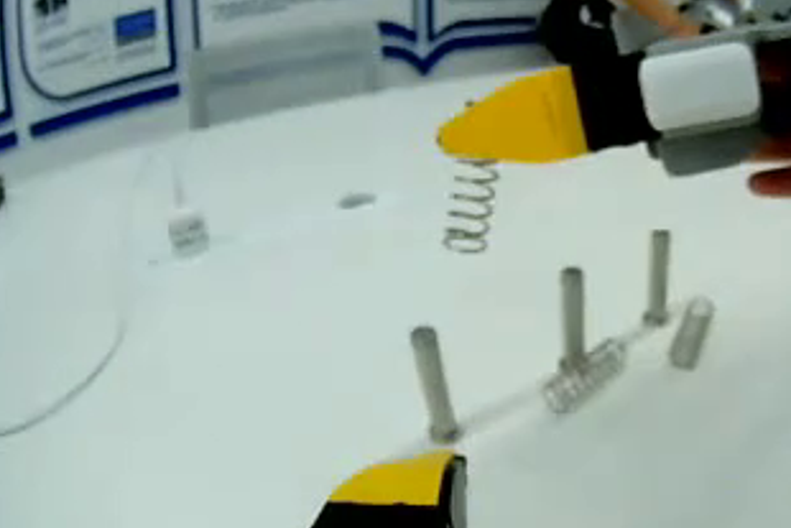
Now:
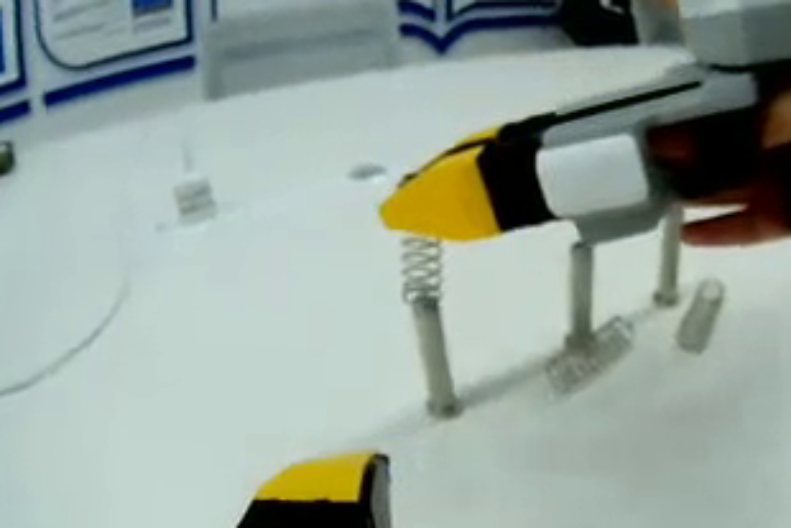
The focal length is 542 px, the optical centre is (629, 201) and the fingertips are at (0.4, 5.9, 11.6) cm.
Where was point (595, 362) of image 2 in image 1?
[590, 381]
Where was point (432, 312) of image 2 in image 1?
[430, 343]
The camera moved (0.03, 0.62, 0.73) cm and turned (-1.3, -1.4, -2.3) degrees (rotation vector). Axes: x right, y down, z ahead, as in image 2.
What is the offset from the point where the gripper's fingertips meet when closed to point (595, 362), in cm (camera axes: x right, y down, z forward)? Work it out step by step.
Match in image 1: (590, 381)
Lens distortion: small
Corrected for the turn = (590, 381) rotated by (1.3, 1.4, 2.3) degrees = (597, 366)
Shift in y = 366 − 362 = 4 px, too small to triangulate
Depth by eye ≈ 25.9 cm
Right of the camera ≈ -1.7 cm
Down from the camera ≈ 7.9 cm
Offset = (right, down, depth) − fingertips = (-1.7, 7.9, 25.9) − (0.4, 5.9, 11.6) = (-2.1, 2.0, 14.3) cm
Would the fingertips close on that exact spot? no
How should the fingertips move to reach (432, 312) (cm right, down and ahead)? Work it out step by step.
Match in image 1: (430, 343)
Lens distortion: too large to triangulate
Depth by eye ≈ 19.7 cm
Right of the camera ≈ -7.6 cm
Down from the camera ≈ 4.3 cm
Offset = (right, down, depth) − fingertips = (-7.6, 4.3, 19.7) − (0.4, 5.9, 11.6) = (-8.0, -1.6, 8.1) cm
Would the fingertips close on that exact spot? no
